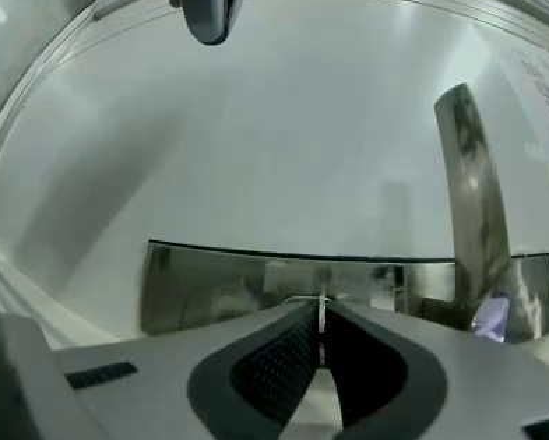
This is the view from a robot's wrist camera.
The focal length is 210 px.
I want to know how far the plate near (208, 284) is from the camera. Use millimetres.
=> around 148 mm
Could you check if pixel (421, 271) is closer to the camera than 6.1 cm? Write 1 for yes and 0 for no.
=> 0
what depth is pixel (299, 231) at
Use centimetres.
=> around 14.9 cm
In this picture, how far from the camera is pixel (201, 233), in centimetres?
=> around 16.6 cm
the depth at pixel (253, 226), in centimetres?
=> around 15.8 cm
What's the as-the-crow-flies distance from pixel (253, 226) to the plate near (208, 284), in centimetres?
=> around 5.1 cm
